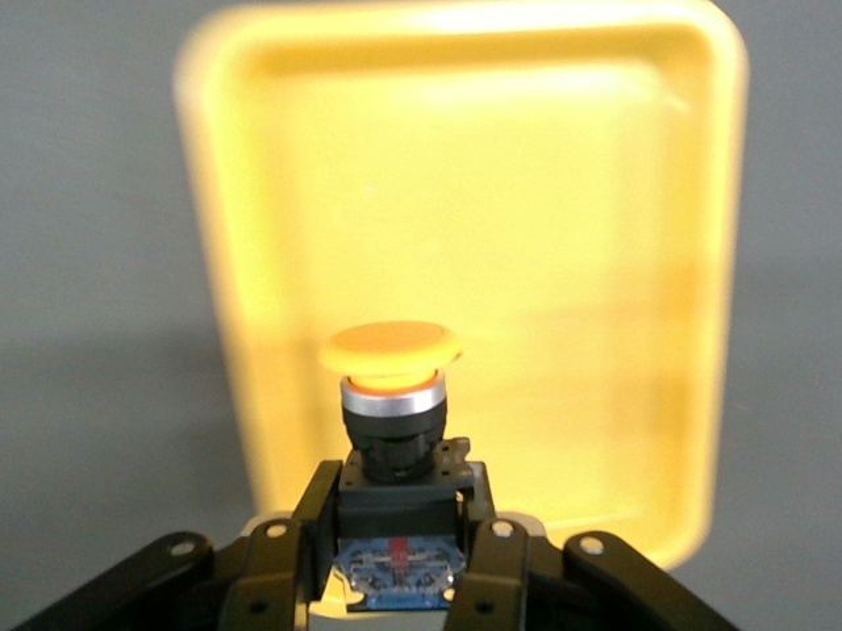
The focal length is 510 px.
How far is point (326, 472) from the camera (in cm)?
15.1
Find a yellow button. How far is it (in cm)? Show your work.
Pixel: (384, 358)
Endpoints: (321, 356), (457, 356)
Size in pixels = 457 - 321 = 136 px
True size: about 3.9 cm
Depth = focal length * true size / size in pixels = 510 * 3.9 / 136 = 14.6 cm
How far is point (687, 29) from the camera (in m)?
0.249
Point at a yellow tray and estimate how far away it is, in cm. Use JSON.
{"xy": [501, 171], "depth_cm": 28.0}
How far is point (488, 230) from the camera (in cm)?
28.7
